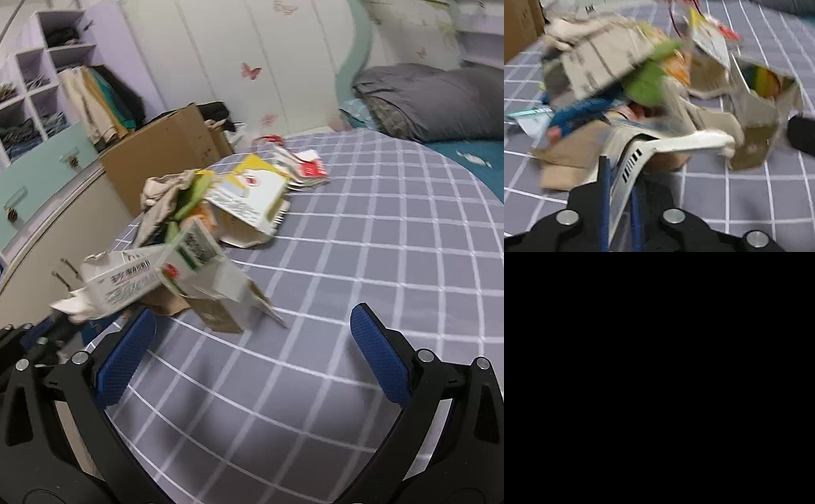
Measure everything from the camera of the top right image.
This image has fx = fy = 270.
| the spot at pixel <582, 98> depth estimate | 22.4cm |
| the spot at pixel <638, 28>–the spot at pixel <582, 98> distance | 9.6cm |
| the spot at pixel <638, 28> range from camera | 26.4cm |
